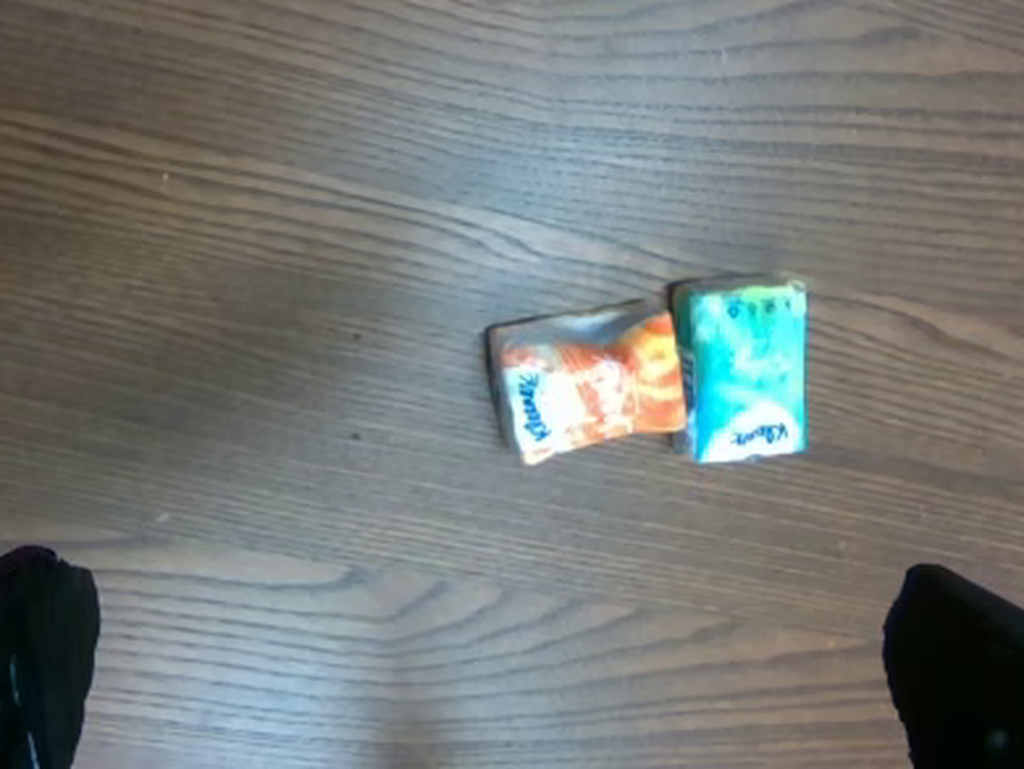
Pushing the green packet @ column 736, row 311 leftward: does that bring it nearer the image centre?
1: yes
2: no
1
Imagine wiping the image blank with a sideways stroke beginning at the right border. Does the green packet @ column 736, row 311 vanish ahead of the centre point?
1: no
2: yes
2
